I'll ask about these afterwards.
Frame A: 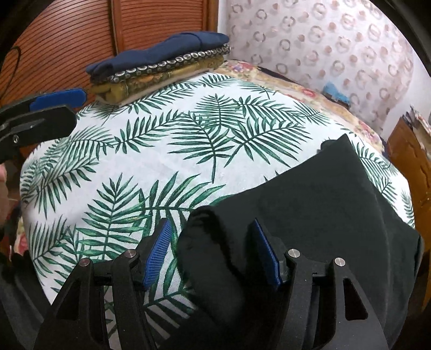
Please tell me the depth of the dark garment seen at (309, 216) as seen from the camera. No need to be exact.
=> 12 cm
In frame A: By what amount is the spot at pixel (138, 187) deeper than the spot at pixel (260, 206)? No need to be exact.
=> 2 cm
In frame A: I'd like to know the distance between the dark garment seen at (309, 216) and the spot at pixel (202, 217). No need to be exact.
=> 9 cm
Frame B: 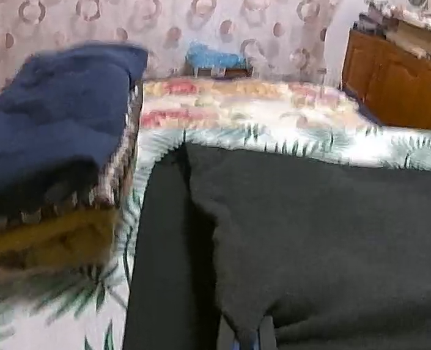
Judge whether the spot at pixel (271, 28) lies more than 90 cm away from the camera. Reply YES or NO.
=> YES
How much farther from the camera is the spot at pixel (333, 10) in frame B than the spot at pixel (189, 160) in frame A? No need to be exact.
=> 192 cm
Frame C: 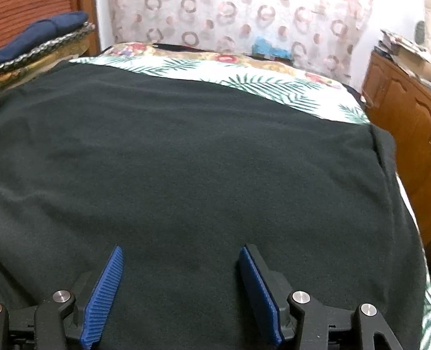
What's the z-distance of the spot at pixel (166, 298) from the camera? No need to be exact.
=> 10 cm
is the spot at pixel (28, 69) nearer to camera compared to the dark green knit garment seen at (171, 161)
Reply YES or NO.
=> NO
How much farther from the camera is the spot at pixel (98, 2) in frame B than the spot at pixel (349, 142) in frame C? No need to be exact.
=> 161 cm
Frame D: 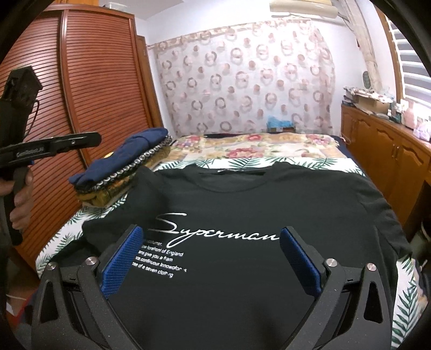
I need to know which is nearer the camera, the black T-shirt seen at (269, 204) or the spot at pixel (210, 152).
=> The black T-shirt seen at (269, 204)
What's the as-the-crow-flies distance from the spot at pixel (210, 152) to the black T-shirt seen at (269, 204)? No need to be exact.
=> 105 cm
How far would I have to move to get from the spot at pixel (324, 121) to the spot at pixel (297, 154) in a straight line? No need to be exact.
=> 117 cm
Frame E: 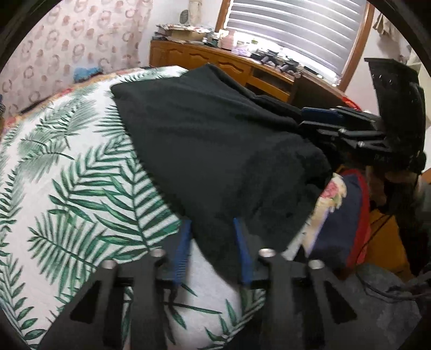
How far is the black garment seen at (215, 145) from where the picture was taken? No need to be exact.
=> 18 cm
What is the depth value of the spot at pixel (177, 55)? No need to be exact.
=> 138 cm
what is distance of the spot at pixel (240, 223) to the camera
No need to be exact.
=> 11 cm
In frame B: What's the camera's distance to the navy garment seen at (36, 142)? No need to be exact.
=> 23 cm
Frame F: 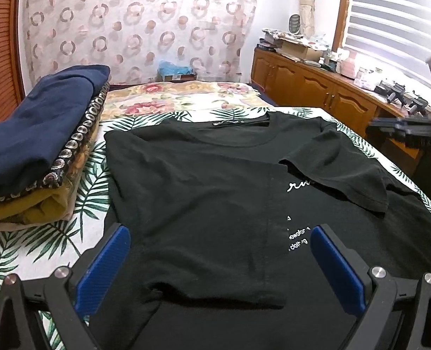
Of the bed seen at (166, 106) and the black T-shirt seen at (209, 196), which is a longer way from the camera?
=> The bed
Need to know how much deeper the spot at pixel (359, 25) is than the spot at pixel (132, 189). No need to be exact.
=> 102 cm
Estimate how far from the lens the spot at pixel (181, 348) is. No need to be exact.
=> 12 cm
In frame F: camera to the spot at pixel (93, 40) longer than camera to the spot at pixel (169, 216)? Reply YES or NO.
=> YES
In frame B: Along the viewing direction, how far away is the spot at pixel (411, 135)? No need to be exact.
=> 52 cm
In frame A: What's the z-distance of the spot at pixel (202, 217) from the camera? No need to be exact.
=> 12 cm
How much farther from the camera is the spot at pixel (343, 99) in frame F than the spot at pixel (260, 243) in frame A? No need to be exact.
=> 116 cm
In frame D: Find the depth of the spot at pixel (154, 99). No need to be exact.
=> 201 cm
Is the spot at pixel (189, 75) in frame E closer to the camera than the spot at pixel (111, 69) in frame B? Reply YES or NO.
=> YES
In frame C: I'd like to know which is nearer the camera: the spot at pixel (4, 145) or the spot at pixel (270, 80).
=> The spot at pixel (4, 145)
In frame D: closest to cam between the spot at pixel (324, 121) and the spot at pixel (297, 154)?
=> The spot at pixel (297, 154)
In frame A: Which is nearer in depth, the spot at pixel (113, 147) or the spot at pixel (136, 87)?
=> The spot at pixel (113, 147)
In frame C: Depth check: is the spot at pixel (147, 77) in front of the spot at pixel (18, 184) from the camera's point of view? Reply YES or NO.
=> NO
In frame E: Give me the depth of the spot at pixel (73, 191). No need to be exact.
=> 12 cm
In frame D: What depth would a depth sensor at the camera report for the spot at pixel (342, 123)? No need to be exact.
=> 153 cm
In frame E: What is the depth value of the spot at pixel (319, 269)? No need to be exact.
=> 6 cm
